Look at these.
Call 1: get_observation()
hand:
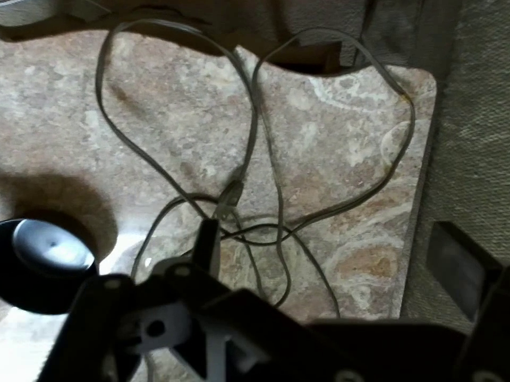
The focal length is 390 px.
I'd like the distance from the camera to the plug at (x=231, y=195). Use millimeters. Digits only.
333
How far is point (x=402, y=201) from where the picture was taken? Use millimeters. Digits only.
370
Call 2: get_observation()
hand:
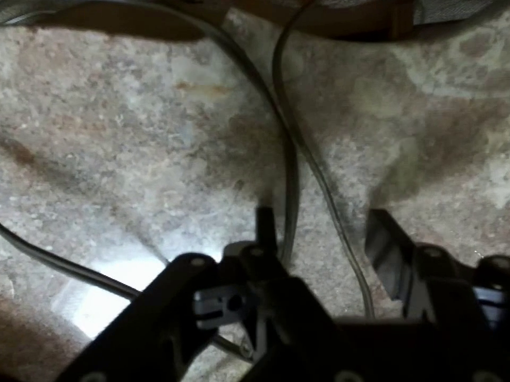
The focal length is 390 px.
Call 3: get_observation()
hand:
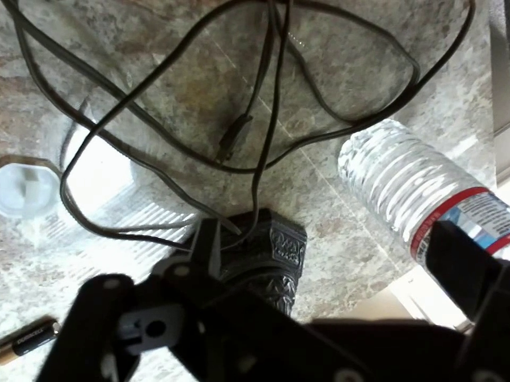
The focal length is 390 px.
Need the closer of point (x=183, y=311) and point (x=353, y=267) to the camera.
point (x=183, y=311)
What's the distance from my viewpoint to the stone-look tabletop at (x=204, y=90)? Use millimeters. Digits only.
232
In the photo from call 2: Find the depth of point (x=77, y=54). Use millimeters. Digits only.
148
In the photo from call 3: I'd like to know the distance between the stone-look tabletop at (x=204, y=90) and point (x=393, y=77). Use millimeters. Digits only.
138
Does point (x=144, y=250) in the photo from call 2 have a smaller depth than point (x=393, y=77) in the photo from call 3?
yes
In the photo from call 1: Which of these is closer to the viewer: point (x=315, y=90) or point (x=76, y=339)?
point (x=76, y=339)
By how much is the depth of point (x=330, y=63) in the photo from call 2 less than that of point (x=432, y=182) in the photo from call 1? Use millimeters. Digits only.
204
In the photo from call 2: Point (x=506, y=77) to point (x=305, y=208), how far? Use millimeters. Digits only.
95
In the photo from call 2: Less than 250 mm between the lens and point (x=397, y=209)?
yes
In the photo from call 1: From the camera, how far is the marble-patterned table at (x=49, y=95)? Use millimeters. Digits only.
301
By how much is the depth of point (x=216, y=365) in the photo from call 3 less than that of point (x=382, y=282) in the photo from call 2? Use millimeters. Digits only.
51
